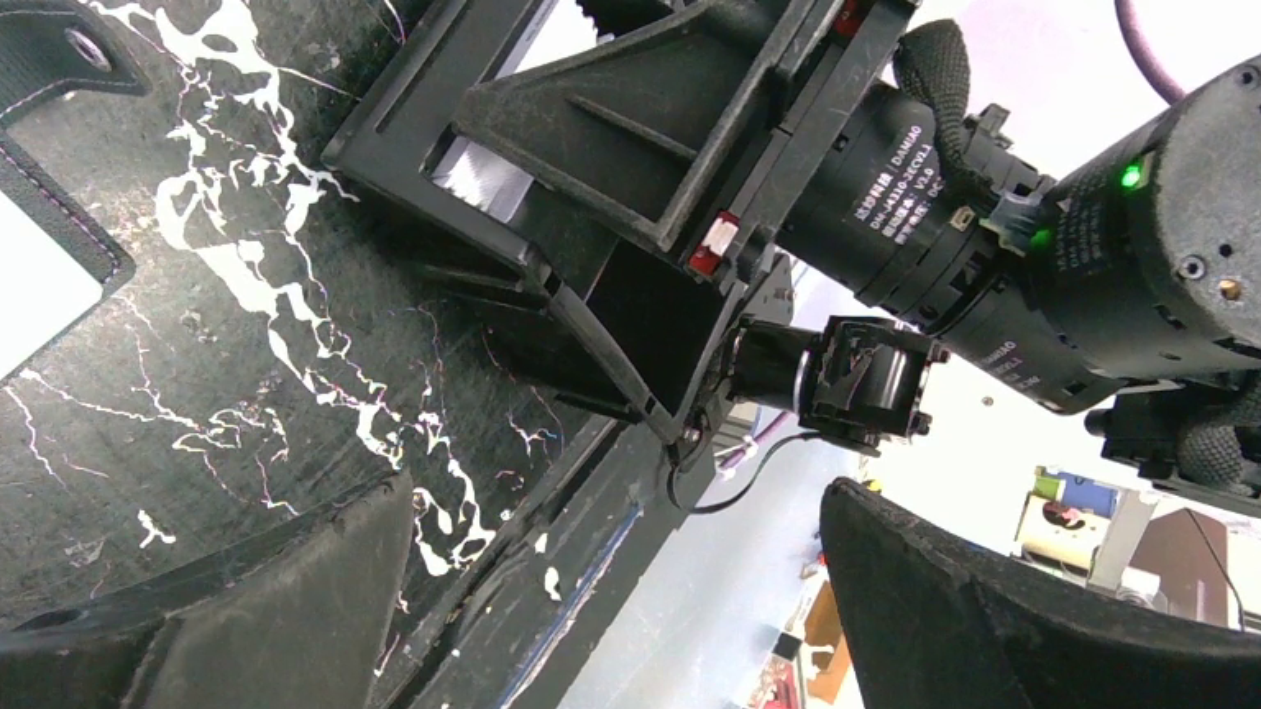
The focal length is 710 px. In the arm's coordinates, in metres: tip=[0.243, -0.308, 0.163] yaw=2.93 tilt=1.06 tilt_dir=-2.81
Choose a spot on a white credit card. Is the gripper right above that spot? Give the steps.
White credit card: at (20, 291)
Spot straight below the gripper: (226, 353)
Gap right in the picture ≈ -0.049 m
Gap up in the picture ≈ 0.032 m
Picture right, in the arm's axes = (cos(yaw), sin(yaw)) = (cos(2.93), sin(2.93)) = (-0.978, 0.210)
Picture up, in the arm's axes = (-sin(yaw), cos(yaw)) = (-0.210, -0.978)
Move = gap right × picture right + gap up × picture up = -0.049 × (-0.978, 0.210) + 0.032 × (-0.210, -0.978) = (0.041, -0.042) m
Goal = tip + move = (0.243, -0.308) + (0.041, -0.042) = (0.284, -0.350) m
Distance to move = √(0.041² + (-0.042)²) = 0.059 m
Lined up (within 0.02 m)? 0.059 ≥ 0.02, so no
